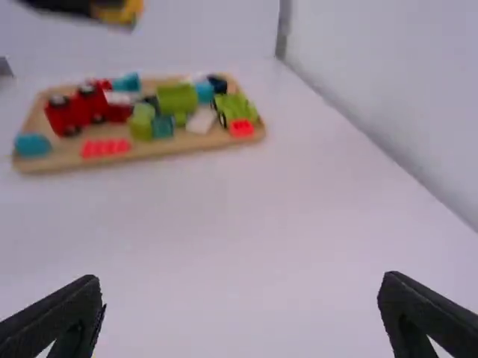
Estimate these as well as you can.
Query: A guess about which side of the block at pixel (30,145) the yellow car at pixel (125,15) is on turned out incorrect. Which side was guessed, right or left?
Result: Left
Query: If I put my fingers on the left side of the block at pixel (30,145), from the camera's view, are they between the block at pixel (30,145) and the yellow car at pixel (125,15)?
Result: No
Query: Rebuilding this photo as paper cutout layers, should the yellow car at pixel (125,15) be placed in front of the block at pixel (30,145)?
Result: Yes
